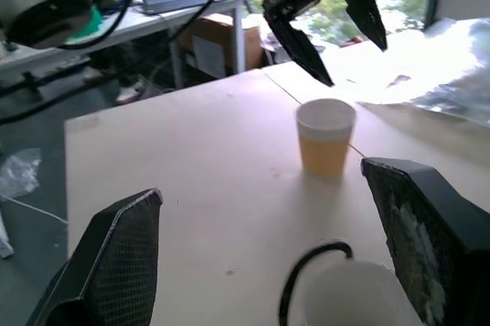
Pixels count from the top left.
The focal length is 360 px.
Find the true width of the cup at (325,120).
59 mm

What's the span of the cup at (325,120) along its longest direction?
102 mm

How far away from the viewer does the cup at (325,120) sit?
443 mm

